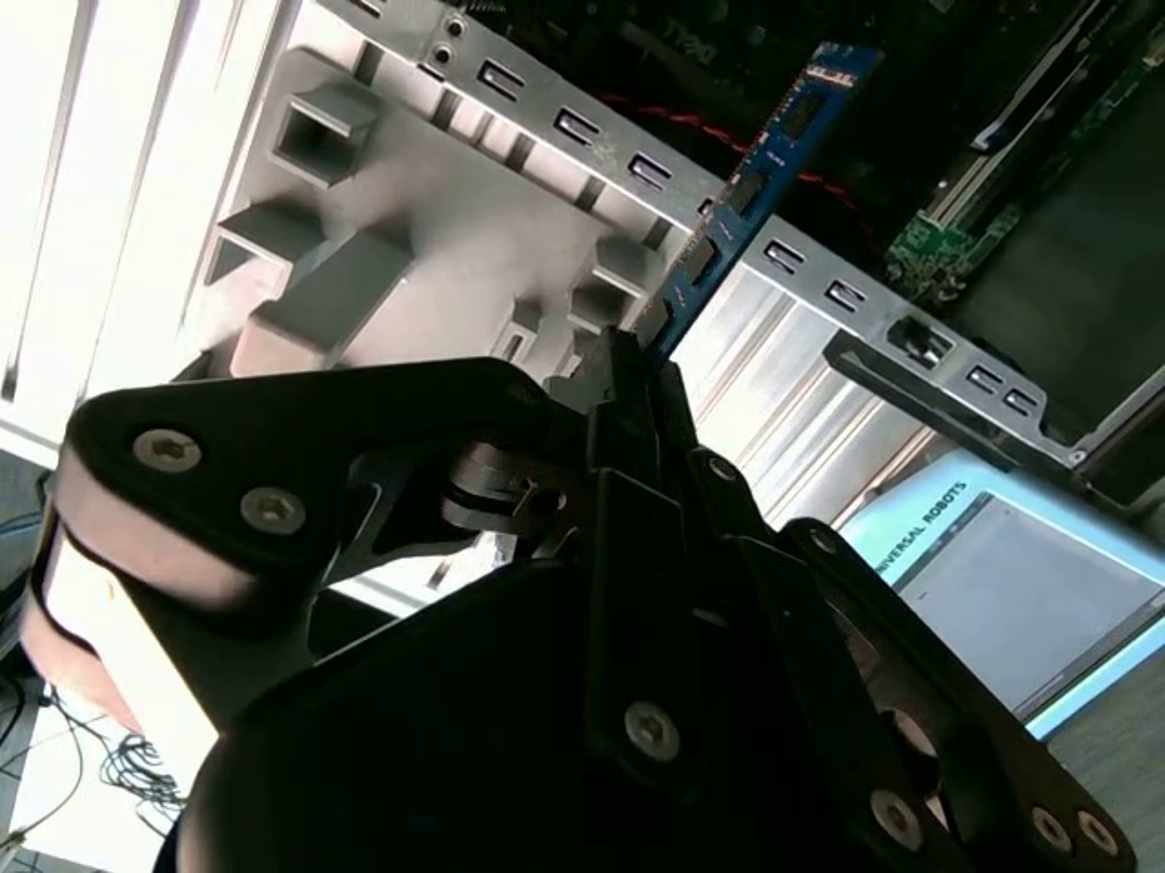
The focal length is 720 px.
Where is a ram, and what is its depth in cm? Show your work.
Position in the image: (772, 173)
Endpoints: (646, 343), (853, 46)
Apparent size = sqrt((853 - 646)**2 + (343 - 46)**2) = 362 px
Actual size ~ 7.0 cm
Depth = focal length * actual size / apparent size = 720 * 7.0 / 362 = 13.9 cm
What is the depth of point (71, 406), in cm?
42.7
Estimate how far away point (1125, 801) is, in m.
1.934
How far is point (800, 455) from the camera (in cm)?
42.7
